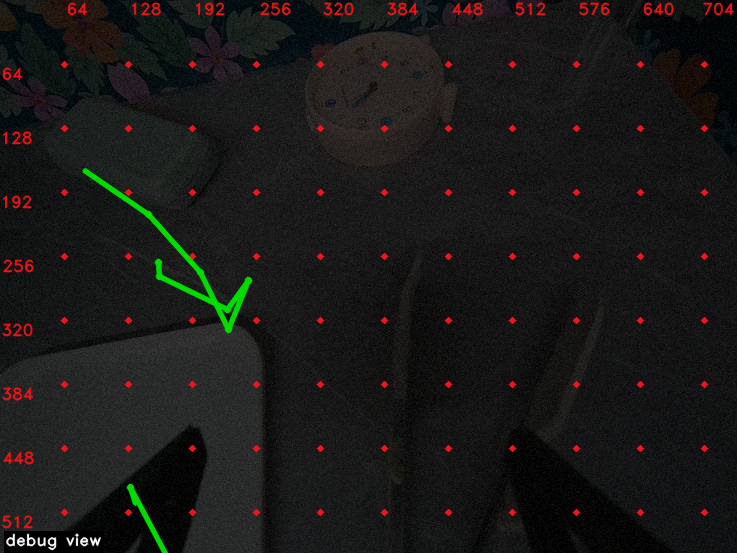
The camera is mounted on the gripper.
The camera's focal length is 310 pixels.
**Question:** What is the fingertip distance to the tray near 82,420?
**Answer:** approx. 9.4 in

